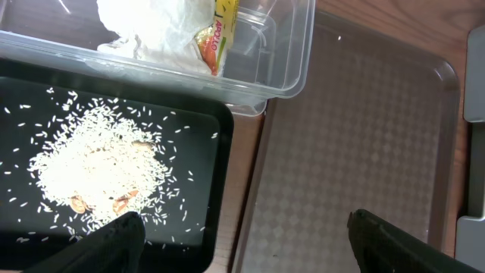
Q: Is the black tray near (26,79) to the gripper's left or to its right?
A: left
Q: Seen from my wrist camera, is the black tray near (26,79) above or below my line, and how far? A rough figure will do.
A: up 12 mm
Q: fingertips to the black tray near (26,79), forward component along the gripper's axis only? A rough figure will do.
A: 193 mm
